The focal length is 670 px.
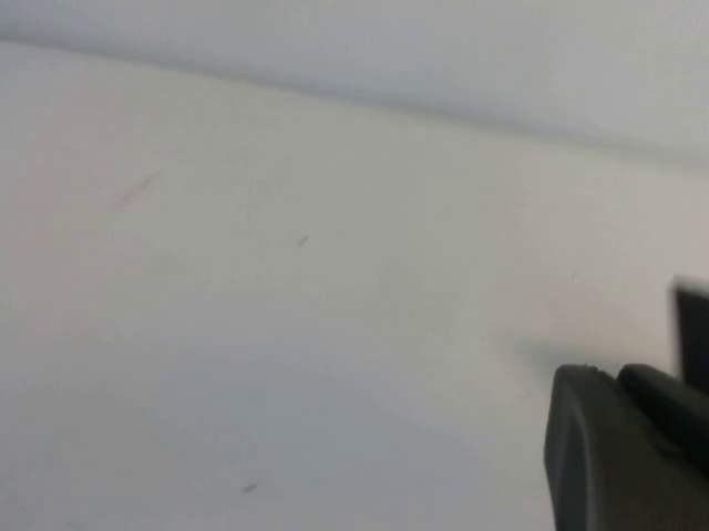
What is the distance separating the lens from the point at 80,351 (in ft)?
1.020

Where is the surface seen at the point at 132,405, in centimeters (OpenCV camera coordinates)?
(-9.3, 5.6, 28.8)

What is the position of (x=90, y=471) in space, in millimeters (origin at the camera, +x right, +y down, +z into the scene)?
(-99, 75, 257)

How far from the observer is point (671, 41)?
0.580 m

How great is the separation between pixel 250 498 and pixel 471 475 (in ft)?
0.318

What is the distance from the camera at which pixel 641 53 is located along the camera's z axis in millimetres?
588

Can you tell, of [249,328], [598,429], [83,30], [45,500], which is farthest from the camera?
[83,30]

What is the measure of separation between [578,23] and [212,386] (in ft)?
1.502

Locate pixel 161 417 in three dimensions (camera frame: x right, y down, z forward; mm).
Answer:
(-80, 61, 286)

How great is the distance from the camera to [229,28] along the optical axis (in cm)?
60.1

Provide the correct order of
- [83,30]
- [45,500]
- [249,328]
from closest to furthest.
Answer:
1. [45,500]
2. [249,328]
3. [83,30]

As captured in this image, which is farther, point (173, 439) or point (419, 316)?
point (419, 316)

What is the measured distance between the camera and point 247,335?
34.1 centimetres

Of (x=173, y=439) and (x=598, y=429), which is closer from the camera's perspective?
(x=598, y=429)

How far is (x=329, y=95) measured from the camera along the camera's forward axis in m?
0.639

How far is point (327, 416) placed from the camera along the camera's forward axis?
11.96 inches

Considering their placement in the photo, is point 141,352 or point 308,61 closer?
point 141,352

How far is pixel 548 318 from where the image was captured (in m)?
0.402

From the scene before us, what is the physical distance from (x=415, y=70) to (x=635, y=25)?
0.188 m

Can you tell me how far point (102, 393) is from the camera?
29.1 cm

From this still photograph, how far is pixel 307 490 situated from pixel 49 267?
0.190m

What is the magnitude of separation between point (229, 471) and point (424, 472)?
0.083 metres

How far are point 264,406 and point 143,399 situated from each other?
0.052 m
